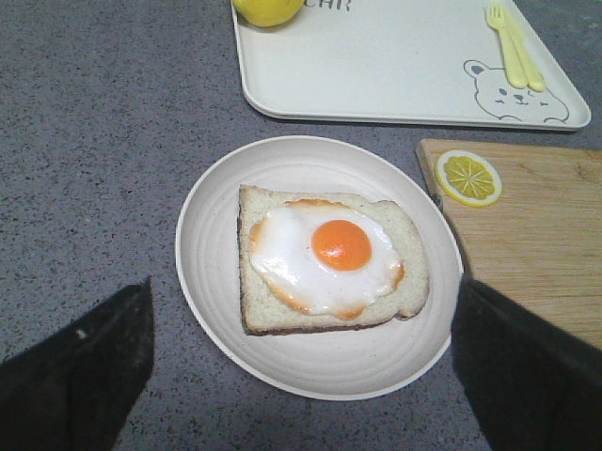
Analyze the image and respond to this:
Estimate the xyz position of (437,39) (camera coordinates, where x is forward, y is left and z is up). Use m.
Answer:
(0.533, -0.156, 0.189)

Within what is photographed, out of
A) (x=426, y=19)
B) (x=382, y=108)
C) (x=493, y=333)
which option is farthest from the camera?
(x=426, y=19)

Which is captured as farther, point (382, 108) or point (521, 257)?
point (382, 108)

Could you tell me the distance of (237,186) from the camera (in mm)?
345

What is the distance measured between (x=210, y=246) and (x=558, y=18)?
590mm

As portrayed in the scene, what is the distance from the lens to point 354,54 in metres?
0.482

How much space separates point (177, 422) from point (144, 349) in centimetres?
18.7

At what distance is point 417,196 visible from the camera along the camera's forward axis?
14.03 inches

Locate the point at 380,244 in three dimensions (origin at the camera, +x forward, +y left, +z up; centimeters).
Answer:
(32.5, -5.5, -2.8)

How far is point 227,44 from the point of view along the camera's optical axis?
1.475 feet

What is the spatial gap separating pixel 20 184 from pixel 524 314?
12.99 inches

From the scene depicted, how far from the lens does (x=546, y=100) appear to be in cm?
51.0

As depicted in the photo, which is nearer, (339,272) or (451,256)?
(339,272)

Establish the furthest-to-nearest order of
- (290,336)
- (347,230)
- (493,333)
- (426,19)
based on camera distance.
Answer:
1. (426,19)
2. (347,230)
3. (290,336)
4. (493,333)

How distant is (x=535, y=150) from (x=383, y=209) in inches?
7.47

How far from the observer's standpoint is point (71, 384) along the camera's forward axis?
0.073 meters

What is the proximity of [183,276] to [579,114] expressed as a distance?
456mm

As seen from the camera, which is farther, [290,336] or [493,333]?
[290,336]

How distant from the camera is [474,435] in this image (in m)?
0.287

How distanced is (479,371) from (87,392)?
2.85 inches

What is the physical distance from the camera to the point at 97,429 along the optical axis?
3.15 inches

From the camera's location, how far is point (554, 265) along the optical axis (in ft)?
1.184

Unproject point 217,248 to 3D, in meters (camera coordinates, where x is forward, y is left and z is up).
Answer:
(0.319, 0.058, -0.030)
